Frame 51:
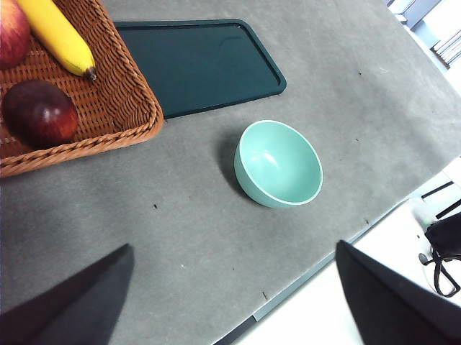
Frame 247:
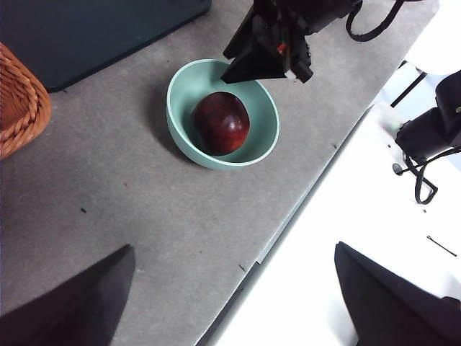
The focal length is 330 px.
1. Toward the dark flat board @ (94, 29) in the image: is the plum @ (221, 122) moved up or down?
up
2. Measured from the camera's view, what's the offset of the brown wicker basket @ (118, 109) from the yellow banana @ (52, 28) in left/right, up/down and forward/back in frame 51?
2.6 inches to the right; 3.4 inches down; 0.7 inches forward
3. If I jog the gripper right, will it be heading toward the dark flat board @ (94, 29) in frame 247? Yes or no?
no
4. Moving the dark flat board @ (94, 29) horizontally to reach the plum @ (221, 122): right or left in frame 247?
right
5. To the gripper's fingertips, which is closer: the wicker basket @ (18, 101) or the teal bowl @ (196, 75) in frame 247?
the wicker basket
